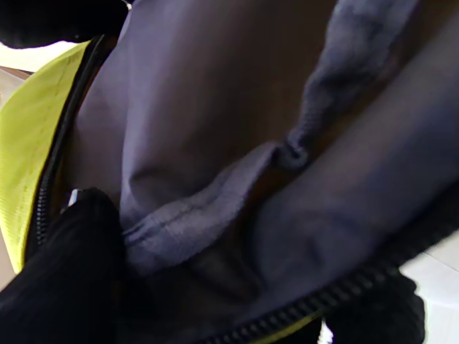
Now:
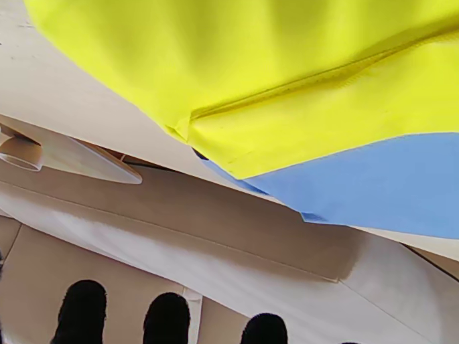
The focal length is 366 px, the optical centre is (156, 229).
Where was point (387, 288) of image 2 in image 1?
hidden
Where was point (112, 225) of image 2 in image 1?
hidden
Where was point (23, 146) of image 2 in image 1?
out of view
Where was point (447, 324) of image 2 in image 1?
hidden
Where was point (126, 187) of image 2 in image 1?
hidden
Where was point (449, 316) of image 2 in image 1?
hidden
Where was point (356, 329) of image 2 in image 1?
hidden
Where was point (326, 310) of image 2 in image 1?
hidden
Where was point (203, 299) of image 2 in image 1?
hidden
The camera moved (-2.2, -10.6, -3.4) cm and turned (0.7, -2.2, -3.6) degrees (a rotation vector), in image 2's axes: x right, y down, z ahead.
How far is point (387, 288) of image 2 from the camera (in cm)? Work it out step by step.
Match in image 1: hidden, so can't triangulate
Depth by eye ≈ 52.0 cm
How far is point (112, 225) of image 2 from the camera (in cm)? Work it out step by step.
Match in image 1: hidden, so can't triangulate
Depth by eye ≈ 65.8 cm
